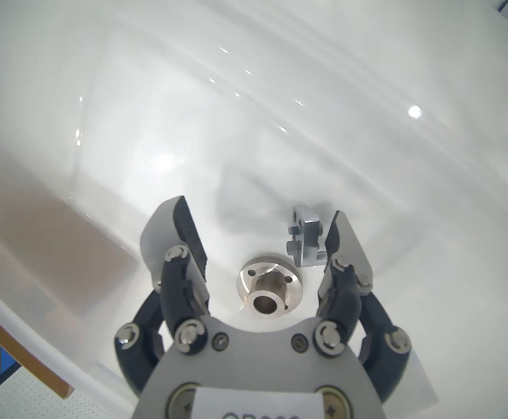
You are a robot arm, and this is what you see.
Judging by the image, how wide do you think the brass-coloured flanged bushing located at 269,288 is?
57 millimetres
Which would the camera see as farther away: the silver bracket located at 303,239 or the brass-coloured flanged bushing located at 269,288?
The brass-coloured flanged bushing
